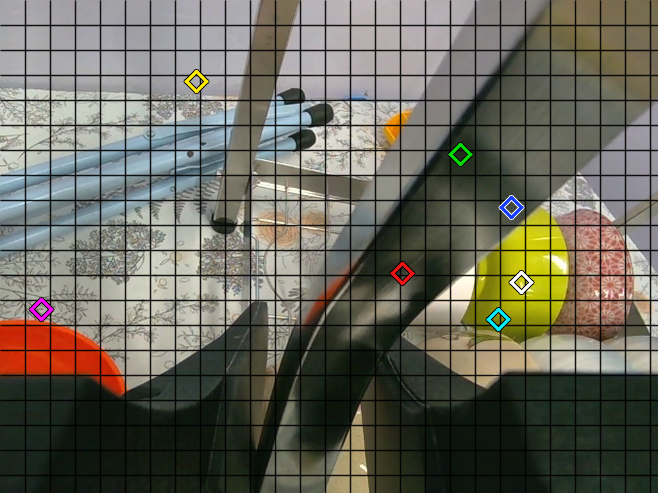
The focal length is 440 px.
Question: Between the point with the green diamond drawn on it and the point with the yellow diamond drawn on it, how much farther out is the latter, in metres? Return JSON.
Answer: {"estimate_m": 0.411}

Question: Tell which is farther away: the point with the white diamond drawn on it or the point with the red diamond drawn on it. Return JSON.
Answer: {"estimate": "point with the white diamond drawn on it"}

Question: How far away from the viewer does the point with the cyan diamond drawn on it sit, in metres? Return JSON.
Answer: {"estimate_m": 0.306}

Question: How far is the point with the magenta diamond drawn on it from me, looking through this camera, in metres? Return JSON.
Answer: {"estimate_m": 0.302}

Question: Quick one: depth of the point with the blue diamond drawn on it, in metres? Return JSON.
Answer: {"estimate_m": 0.062}

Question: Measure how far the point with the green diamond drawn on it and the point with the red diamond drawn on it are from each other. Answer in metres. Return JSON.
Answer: {"estimate_m": 0.022}

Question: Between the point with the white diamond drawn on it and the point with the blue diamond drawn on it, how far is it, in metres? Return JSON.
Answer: {"estimate_m": 0.261}

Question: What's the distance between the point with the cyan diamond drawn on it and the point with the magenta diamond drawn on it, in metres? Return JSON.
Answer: {"estimate_m": 0.317}

